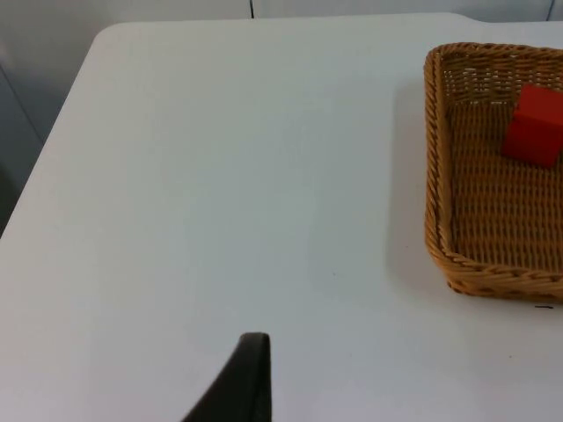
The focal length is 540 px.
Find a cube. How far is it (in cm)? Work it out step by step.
Location: (534, 126)
Opposite edges: (528, 163), (548, 89)
Apparent span = sqrt((548 - 528)**2 + (163 - 89)**2) = 77 px
Real span ~ 6.9 cm
Distance = focal length * real span / apparent span = 540 * 6.9 / 77 = 48.4 cm
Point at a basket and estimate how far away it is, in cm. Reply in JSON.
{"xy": [435, 176], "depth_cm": 44.6}
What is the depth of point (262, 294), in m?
0.46
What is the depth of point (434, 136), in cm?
47.6
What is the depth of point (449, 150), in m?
0.53
